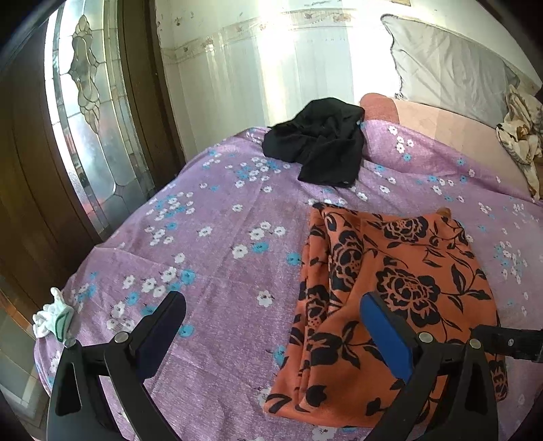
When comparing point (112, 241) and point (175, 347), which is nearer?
point (175, 347)

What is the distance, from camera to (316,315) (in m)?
0.165

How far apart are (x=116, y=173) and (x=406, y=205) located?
3.071ft

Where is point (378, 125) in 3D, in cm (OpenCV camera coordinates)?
(29.0, -29.1, 45.4)

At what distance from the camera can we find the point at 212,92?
789 mm

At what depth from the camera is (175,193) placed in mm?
471

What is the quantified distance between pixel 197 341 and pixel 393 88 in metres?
0.866

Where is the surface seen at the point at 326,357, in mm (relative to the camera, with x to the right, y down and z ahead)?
(34, 74, 105)

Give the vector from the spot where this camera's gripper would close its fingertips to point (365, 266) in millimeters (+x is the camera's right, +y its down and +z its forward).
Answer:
(85, -6, 40)

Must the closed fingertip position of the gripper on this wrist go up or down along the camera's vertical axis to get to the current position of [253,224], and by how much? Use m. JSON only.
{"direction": "up", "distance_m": 0.050}

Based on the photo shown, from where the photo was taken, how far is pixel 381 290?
0.154m

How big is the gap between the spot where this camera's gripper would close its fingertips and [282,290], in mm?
102

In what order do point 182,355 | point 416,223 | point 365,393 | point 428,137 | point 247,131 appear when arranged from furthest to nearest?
point 247,131, point 428,137, point 416,223, point 182,355, point 365,393

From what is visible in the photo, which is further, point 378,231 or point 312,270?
point 378,231

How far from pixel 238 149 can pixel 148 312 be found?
1.739 ft

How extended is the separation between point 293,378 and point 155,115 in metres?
1.037

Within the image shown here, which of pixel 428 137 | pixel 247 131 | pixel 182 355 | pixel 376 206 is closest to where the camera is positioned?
pixel 182 355

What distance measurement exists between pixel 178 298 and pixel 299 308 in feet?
0.418

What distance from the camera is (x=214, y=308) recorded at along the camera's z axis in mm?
215

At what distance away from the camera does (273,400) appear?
114mm

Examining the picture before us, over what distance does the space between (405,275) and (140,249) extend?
1.261 ft

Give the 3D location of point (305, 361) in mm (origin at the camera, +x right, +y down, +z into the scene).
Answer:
(26, 94, 131)

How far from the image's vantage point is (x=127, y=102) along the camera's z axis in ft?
1.875

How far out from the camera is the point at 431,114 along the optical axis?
397mm

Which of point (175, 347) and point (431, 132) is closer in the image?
point (175, 347)

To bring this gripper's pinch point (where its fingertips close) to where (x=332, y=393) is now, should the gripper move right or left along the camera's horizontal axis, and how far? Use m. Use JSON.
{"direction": "right", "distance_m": 0.034}

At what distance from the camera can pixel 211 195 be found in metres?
0.433
